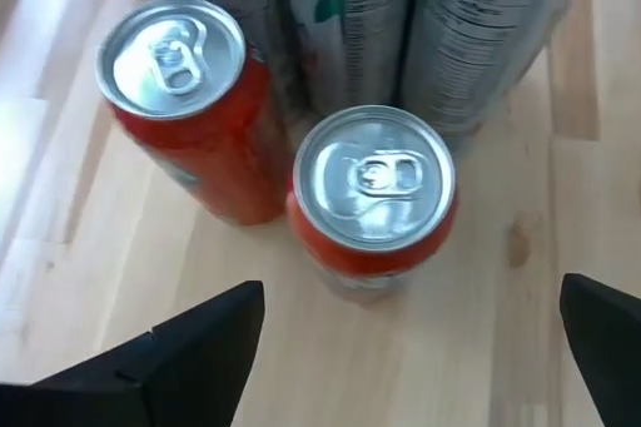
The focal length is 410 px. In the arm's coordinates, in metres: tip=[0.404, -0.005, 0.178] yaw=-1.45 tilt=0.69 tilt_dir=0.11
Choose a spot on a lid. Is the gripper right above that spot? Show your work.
Lid: pixel (372, 168)
Spot straight below the gripper: (380, 339)
Gap right in the image ≈ -0.007 m
Gap up in the image ≈ 0.048 m
Image right, in the arm's axes = (cos(yaw), sin(yaw)) = (cos(-1.45), sin(-1.45)) = (0.121, -0.993)
Image up, in the arm's axes = (-sin(yaw), cos(yaw)) = (0.993, 0.121)
Move = gap right × image right + gap up × image up = -0.007 × (0.121, -0.993) + 0.048 × (0.993, 0.121) = (0.047, 0.013) m
Goal = tip + move = (0.404, -0.005) + (0.047, 0.013) = (0.451, 0.008) m
Length of the move = √(0.047² + 0.013²) = 0.049 m
Lined up (within 0.02 m)? 0.049 ≥ 0.02, so no
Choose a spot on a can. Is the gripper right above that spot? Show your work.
Can: pixel (180, 74)
Spot straight below the gripper: (380, 339)
Gap right in the image ≈ -0.079 m
Gap up in the image ≈ 0.086 m
Image right, in the arm's axes = (cos(yaw), sin(yaw)) = (cos(-1.45), sin(-1.45)) = (0.121, -0.993)
Image up, in the arm's axes = (-sin(yaw), cos(yaw)) = (0.993, 0.121)
Move = gap right × image right + gap up × image up = -0.079 × (0.121, -0.993) + 0.086 × (0.993, 0.121) = (0.076, 0.089) m
Goal = tip + move = (0.404, -0.005) + (0.076, 0.089) = (0.480, 0.084) m
Length of the move = √(0.076² + 0.089²) = 0.117 m
Lined up (within 0.02 m)? 0.117 ≥ 0.02, so no
